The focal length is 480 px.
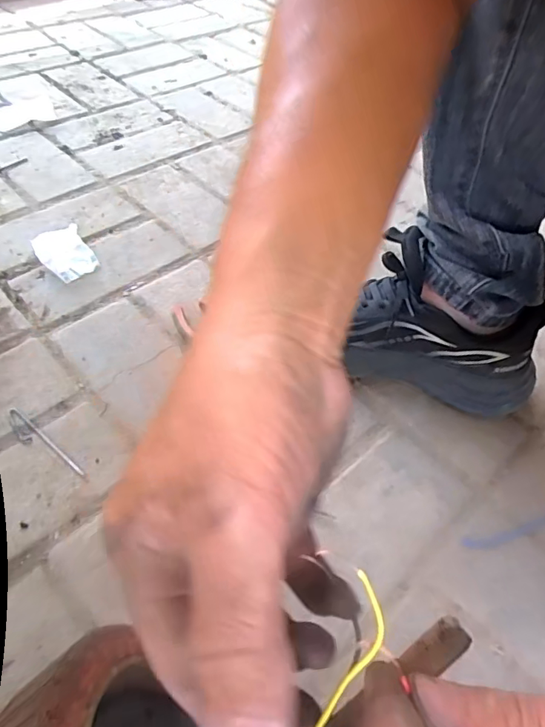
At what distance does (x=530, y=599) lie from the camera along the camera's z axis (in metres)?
0.372

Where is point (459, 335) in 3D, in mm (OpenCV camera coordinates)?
(161, -24, 415)

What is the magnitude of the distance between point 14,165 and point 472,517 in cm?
72.7

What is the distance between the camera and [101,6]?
1.156 m

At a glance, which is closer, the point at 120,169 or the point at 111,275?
the point at 111,275

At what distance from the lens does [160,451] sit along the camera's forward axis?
131 mm

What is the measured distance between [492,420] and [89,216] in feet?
1.748

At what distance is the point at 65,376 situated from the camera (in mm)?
459

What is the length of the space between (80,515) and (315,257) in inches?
12.25

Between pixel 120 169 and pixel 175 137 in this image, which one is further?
pixel 175 137

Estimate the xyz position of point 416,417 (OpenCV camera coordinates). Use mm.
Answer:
(139, 52, 465)

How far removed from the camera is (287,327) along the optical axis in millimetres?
147

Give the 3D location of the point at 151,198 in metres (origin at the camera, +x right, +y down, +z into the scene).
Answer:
(-0.166, -0.226, 0.660)

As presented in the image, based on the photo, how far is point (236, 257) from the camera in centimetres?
15.4

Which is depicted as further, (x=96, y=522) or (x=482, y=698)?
(x=96, y=522)

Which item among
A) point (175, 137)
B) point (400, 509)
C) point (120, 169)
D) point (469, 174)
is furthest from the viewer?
point (175, 137)

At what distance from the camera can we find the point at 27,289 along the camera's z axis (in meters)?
0.528

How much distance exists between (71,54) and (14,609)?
102.8cm

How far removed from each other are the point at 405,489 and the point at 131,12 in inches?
51.04

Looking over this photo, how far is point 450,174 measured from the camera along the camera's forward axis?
1.213 ft

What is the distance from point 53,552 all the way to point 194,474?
0.978 ft

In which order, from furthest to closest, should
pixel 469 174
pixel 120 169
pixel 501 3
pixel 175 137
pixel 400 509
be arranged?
pixel 175 137, pixel 120 169, pixel 400 509, pixel 469 174, pixel 501 3

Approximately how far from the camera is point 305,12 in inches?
7.84
